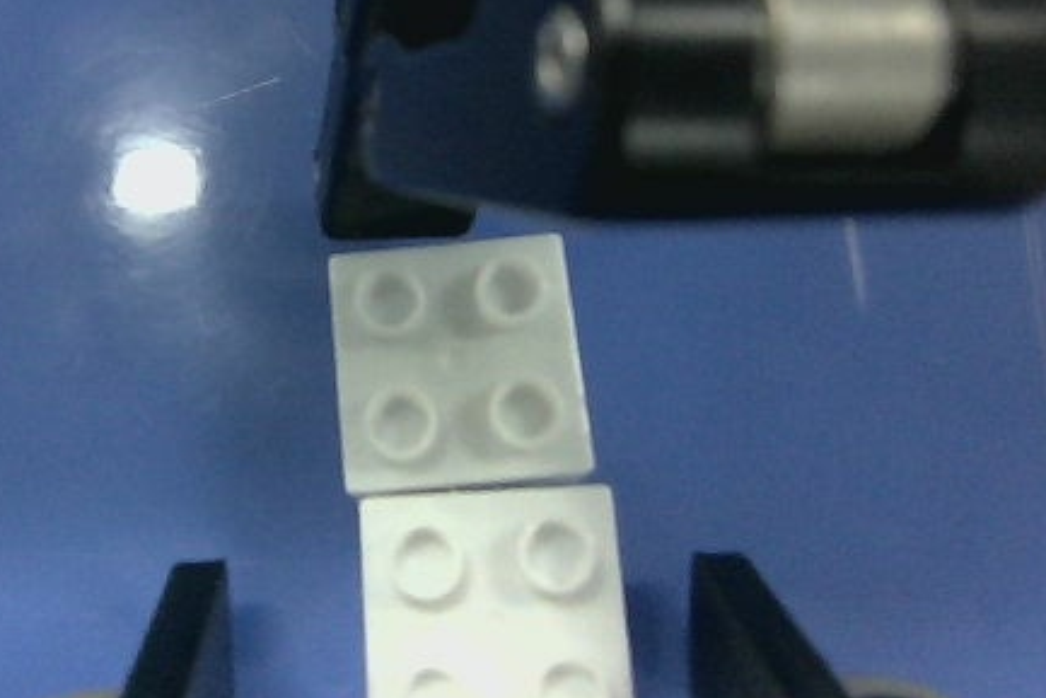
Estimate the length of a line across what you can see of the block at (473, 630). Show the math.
True span ≈ 3.1 cm
Edges: (365, 635), (623, 624)
Apparent span = √((623 - 365)² + (635 - 624)²) = 258 px
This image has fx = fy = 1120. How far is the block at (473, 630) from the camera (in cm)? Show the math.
Distance from the camera = focal length · true span / apparent span = 1120 · 3.1 / 258 = 13.5 cm
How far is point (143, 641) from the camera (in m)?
0.134
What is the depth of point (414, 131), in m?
0.094
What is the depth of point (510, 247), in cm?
14.9
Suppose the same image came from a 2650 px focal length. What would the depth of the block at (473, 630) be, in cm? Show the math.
Distance from the camera = focal length · true span / apparent span = 2650 · 3.1 / 258 = 31.8 cm
